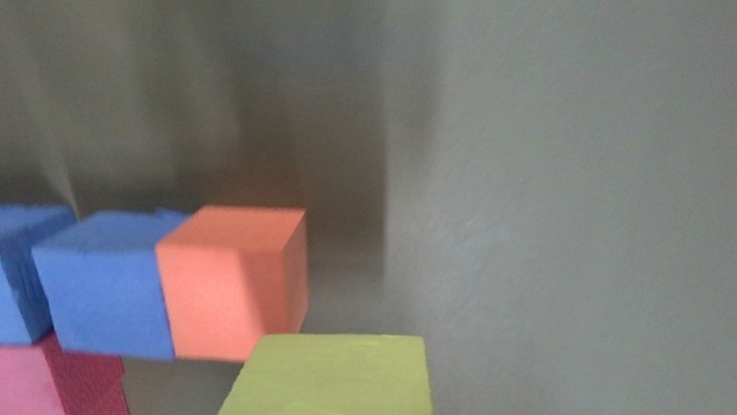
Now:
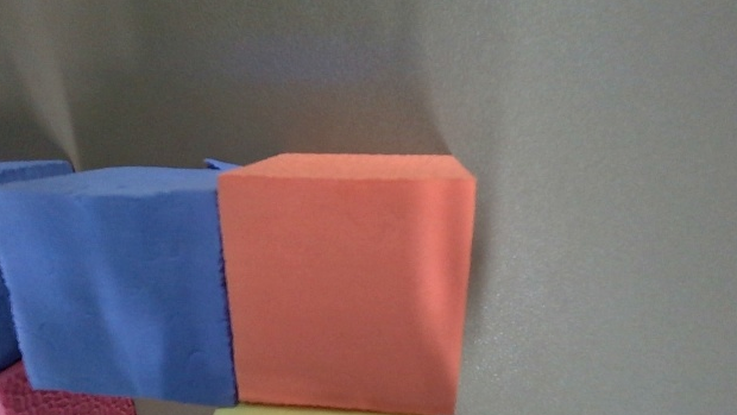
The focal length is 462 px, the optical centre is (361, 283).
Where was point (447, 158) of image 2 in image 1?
[301, 214]
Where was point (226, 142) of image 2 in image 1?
[170, 198]
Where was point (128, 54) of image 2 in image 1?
[105, 145]
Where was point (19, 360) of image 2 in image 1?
[53, 333]
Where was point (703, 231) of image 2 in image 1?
[459, 256]
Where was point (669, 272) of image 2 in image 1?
[443, 279]
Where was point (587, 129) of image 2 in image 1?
[385, 196]
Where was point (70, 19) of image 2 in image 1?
[68, 124]
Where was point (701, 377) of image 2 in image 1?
[470, 341]
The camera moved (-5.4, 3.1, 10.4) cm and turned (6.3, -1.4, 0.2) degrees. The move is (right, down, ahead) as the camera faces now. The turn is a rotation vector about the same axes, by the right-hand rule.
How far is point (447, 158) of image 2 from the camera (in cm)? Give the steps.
Match in image 1: (301, 214)
Lens distortion: small
Corrected for the turn = (301, 214) rotated by (-6.3, 1.4, -0.2) degrees = (313, 266)
Shift in x = 313 - 447 = -134 px
Pixels from centre = 313 - 361 = -48 px
Depth = (focal length × move right - pixels from centre × move ahead) / shift = (462 × (-5.4) - (-48) × 10.4) / (-134) = (-2494.8 - (-499.2)) / (-134) = -1995.6 / (-134) = 14.9 cm
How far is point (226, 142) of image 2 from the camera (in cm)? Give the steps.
Match in image 1: (170, 198)
Lens distortion: small
Corrected for the turn = (170, 198) rotated by (-6.3, 1.4, -0.2) degrees = (185, 251)
Shift in y = 251 - 142 = 109 px
Pixels from centre = 251 - 283 = -32 px
Depth = (focal length × move down - pixels from centre × move ahead) / shift = (462 × 3.1 - (-32) × 10.4) / 109 = (1432.2 - (-332.8)) / 109 = 1765 / 109 = 16.2 cm
